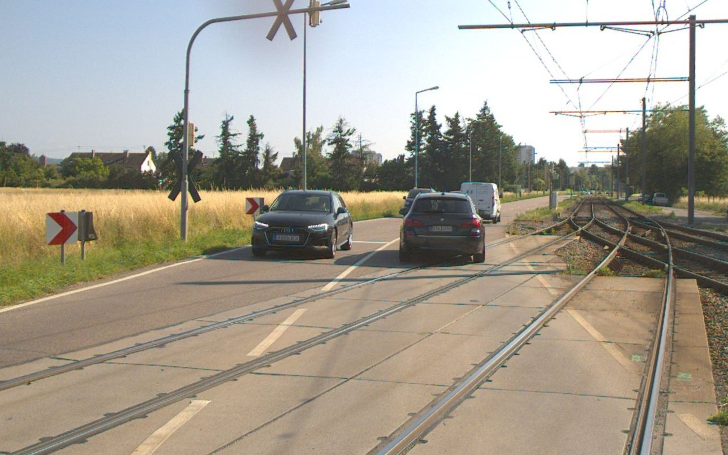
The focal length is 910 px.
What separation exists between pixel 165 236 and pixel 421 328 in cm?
1484

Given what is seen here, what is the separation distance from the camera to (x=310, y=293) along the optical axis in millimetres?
13652

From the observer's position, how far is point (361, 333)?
10020 millimetres

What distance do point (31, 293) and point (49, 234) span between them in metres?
2.99

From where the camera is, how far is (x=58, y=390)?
7247 mm

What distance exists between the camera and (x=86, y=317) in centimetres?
1081

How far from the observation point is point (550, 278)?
51.9 ft

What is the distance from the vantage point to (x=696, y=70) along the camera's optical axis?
1879 inches

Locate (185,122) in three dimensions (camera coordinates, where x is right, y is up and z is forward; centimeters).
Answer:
(-431, 244, 2246)

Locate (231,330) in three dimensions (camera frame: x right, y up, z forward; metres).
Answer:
(-1.44, -1.07, 10.20)

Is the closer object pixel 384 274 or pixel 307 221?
pixel 384 274

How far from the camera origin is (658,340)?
9.26 m

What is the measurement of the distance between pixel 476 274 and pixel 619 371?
351 inches

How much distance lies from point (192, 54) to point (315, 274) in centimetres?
861

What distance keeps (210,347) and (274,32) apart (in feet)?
45.9

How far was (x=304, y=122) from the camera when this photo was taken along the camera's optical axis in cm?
3672

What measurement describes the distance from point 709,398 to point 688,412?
19.2 inches

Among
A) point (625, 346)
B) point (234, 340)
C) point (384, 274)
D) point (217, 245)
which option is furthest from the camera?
point (217, 245)

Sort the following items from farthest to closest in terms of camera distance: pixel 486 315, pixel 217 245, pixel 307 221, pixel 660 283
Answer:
pixel 217 245, pixel 307 221, pixel 660 283, pixel 486 315

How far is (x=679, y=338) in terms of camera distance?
374 inches

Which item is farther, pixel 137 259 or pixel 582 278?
pixel 137 259

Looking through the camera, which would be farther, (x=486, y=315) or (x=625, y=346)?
(x=486, y=315)

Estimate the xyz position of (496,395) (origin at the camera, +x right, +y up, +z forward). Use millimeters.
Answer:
(1001, -1215, 6912)
